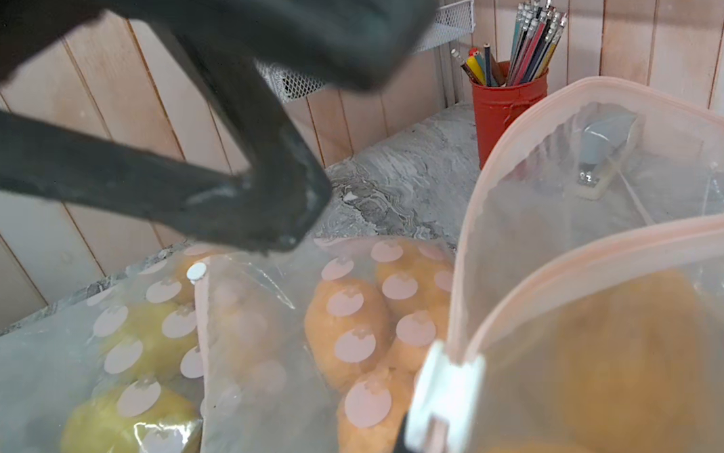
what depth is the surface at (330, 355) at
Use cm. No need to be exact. 31 centimetres
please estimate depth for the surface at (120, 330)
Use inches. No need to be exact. 15 inches
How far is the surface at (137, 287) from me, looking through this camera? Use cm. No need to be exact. 42 centimetres
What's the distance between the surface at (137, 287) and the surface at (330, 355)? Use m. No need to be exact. 0.20 metres
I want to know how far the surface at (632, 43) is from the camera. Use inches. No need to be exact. 20 inches
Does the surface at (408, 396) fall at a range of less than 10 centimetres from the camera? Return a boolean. false
